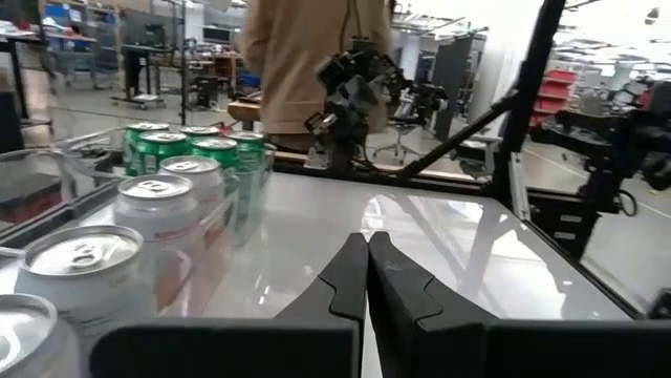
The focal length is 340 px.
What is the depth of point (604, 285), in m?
0.49
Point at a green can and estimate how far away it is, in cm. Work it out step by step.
Location: (161, 145)
Edge pixels: (138, 152), (186, 152)
Size in the image = 186 - 138 = 48 px
True size ≈ 5.9 cm
Depth = focal length × true size / size in the image = 340 × 5.9 / 48 = 41.8 cm
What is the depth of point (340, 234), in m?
0.52
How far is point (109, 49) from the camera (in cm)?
440.9
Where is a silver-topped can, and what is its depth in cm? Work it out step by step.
Location: (199, 168)
Edge pixels: (178, 156), (221, 203)
Size in the image = √((221 - 178)² + (203 - 156)²) = 64 px
True size ≈ 6.9 cm
Depth = focal length × true size / size in the image = 340 × 6.9 / 64 = 36.7 cm
